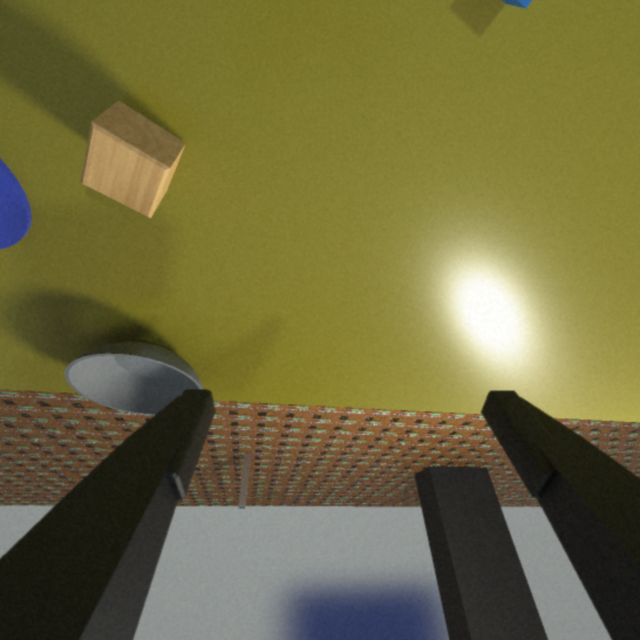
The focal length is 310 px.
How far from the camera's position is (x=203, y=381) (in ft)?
1.144

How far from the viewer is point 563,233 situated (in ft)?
0.704

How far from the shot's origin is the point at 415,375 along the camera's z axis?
0.354 m

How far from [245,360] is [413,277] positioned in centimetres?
18.4

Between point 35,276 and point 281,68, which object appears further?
point 35,276

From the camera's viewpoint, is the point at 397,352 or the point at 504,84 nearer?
the point at 504,84

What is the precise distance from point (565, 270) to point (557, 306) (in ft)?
0.148

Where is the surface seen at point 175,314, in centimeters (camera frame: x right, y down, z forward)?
(-12.3, -0.4, 26.3)

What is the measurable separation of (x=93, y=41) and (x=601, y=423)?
297.2 centimetres

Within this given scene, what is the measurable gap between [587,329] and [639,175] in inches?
6.42

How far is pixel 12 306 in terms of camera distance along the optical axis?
249 millimetres

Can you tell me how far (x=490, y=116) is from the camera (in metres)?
0.159

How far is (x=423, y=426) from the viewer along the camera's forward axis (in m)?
2.079

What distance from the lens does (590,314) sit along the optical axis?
282mm

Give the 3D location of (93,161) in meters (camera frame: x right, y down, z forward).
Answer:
(-0.101, -0.070, 0.138)

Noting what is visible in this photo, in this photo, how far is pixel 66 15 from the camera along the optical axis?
12.5 cm

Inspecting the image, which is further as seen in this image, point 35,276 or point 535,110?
point 35,276
